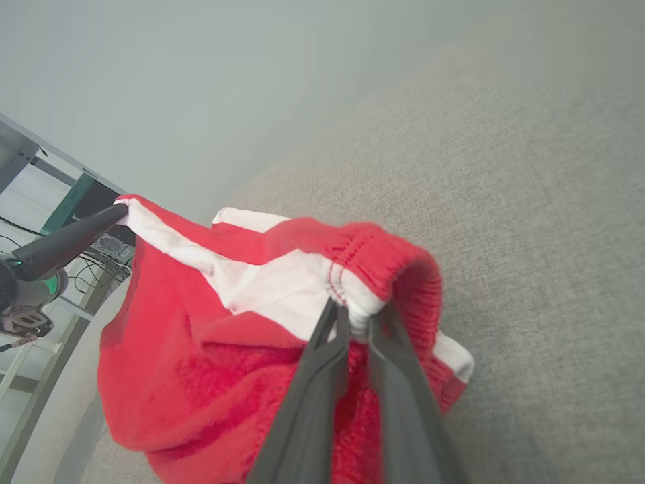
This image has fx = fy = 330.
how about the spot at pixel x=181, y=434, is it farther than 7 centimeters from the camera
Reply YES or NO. YES
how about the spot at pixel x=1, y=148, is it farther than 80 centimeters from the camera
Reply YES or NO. YES
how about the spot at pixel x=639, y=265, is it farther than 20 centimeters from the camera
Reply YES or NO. NO
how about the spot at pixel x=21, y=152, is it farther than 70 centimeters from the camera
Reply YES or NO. YES
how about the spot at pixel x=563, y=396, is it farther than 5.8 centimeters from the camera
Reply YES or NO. YES
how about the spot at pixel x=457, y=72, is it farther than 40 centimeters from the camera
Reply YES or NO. NO
